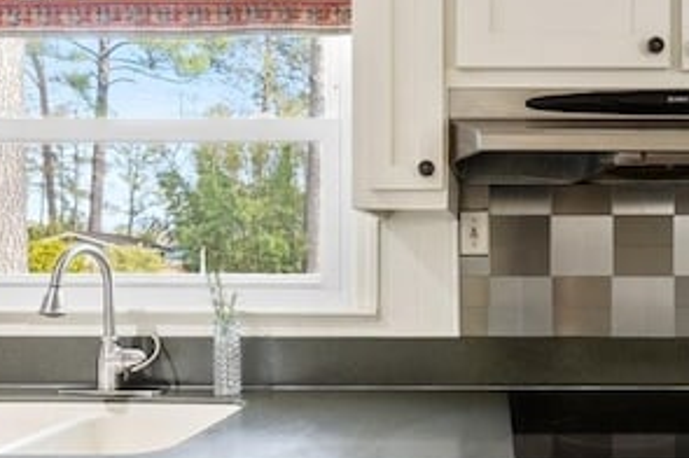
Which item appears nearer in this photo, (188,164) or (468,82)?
(468,82)

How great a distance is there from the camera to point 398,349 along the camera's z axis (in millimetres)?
1872

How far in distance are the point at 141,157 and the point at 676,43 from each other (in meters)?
1.29

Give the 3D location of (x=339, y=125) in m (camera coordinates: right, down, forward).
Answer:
(0.00, -0.24, 2.02)

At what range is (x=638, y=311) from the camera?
179cm

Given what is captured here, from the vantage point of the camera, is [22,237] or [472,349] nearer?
[472,349]

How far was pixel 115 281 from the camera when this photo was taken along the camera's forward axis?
81.0 inches

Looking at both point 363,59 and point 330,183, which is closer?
point 363,59

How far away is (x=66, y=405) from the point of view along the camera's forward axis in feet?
6.23

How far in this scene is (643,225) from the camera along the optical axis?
1.79m

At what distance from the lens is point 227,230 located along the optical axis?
2.08m

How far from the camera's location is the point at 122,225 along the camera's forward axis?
7.00 ft

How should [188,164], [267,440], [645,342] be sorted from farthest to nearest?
[188,164]
[645,342]
[267,440]

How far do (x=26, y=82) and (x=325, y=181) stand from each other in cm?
77

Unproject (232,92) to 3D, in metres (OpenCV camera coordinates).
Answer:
(-0.26, -0.32, 2.11)

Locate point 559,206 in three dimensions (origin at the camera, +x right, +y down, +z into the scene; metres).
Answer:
(0.49, -0.05, 1.82)

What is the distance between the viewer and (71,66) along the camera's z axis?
2.18 meters

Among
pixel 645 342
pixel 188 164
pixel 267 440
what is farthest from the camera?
pixel 188 164

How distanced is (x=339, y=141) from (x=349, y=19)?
27cm

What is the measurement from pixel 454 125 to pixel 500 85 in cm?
12

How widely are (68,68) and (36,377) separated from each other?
0.74 meters

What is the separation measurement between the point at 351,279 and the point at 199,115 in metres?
0.56

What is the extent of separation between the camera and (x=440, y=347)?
185cm
